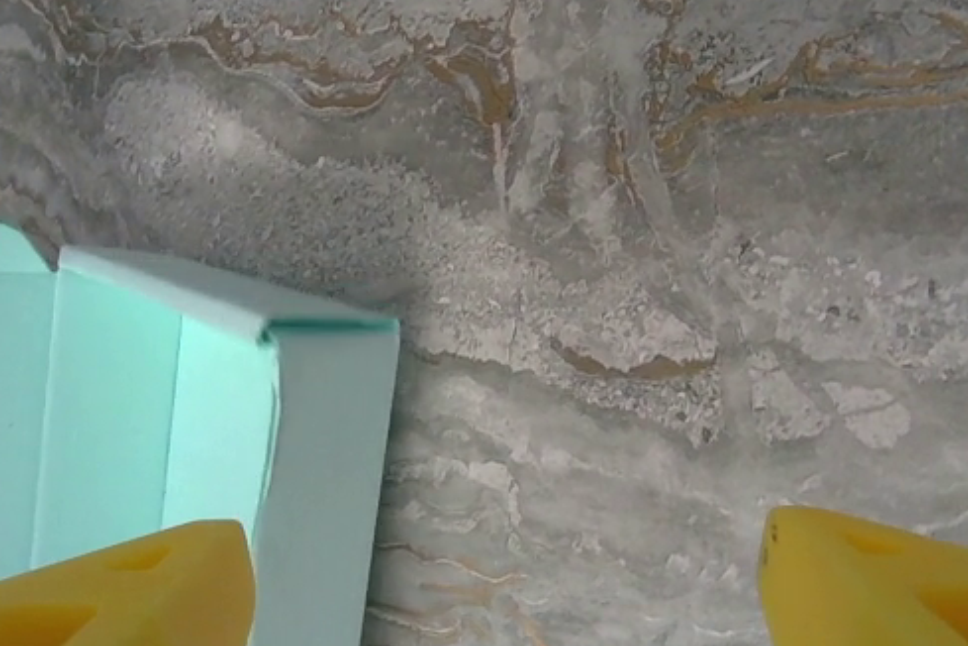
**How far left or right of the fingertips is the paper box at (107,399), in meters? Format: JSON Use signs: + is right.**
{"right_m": -0.122}

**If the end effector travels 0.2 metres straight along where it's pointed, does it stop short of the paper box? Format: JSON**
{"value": false}

